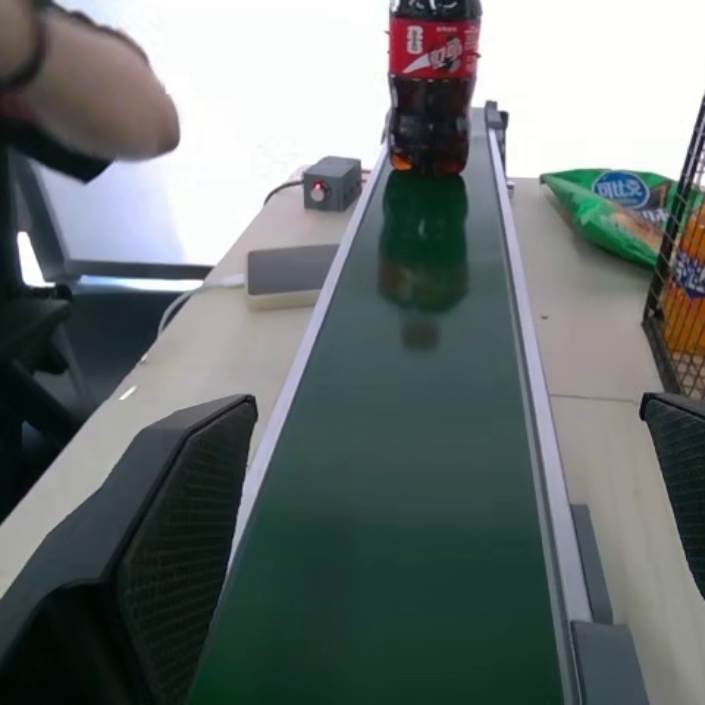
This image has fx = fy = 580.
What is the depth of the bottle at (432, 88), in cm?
38.9
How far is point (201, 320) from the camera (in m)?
0.399
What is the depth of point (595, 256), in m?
0.482
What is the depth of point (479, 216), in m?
0.353
